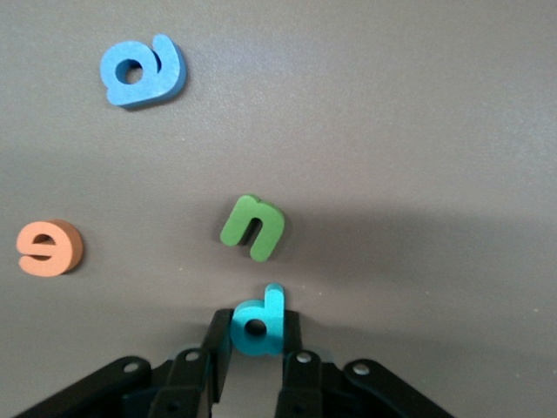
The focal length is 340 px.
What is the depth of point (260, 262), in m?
0.156
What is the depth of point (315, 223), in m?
0.152
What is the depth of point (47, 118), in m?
0.149
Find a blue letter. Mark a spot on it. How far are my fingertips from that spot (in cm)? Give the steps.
Where the fingertips would meet: at (258, 333), depth: about 16.4 cm
Blue letter: at (144, 71), depth: about 13.8 cm
Ahead = object depth - fingertip depth = 13.8 - 16.4 = -2.6 cm
Right of the fingertips: about -4.5 cm
Down from the fingertips: about -11.7 cm
Total distance = sqrt(ahead^2 + right^2 + down^2) = sqrt((-2.6)^2 + (-4.5)^2 + (-11.7)^2) = 12.8 cm
